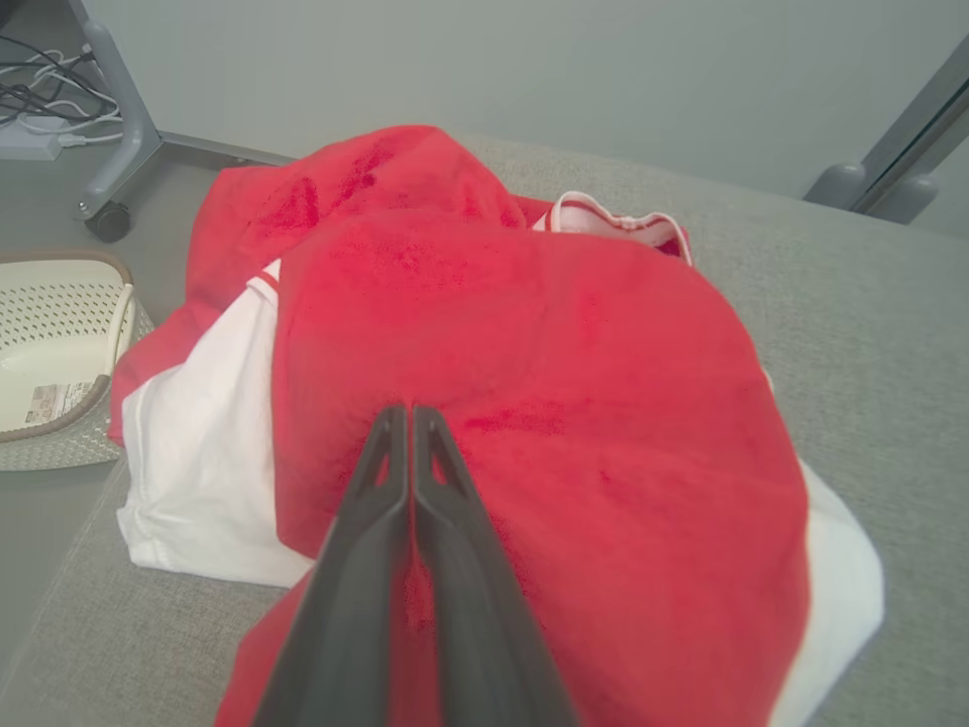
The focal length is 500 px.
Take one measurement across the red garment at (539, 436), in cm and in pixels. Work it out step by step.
Real size ≈ 27.2 cm
Opposite edges: (195, 230), (807, 597)
Size in pixels = sqrt((807 - 195)^2 + (597 - 230)^2) = 714 px
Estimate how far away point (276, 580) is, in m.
0.179
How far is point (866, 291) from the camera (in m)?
0.250
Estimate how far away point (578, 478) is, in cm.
12.8
